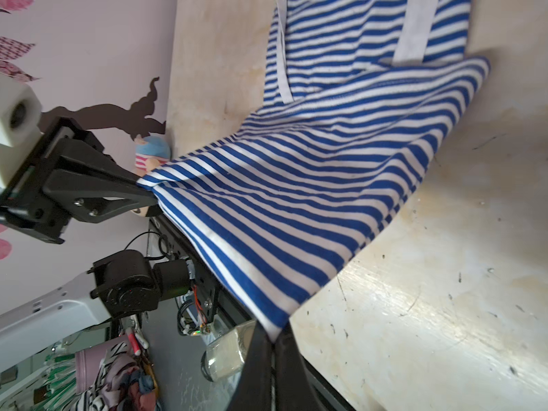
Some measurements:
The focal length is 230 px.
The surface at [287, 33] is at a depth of 259 millimeters.
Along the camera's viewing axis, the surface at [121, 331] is 913 millimeters out.
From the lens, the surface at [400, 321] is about 186 millimeters away.
